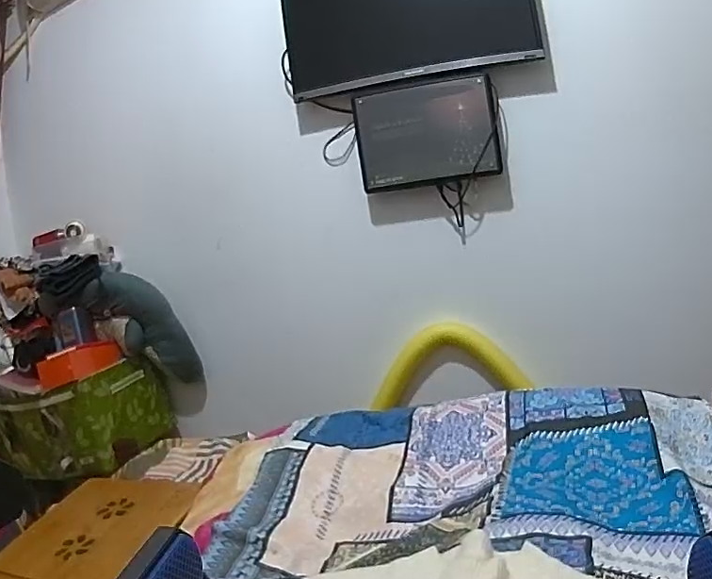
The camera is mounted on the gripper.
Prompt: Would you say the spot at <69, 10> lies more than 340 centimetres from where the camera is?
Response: No

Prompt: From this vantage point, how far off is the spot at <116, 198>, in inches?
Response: Approximately 79.1 inches

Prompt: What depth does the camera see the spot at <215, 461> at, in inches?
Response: Approximately 48.7 inches

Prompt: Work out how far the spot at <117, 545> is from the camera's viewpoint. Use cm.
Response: Approximately 86.2 centimetres

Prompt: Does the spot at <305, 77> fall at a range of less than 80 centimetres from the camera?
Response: No

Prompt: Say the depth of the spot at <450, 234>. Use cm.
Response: Approximately 170.7 centimetres

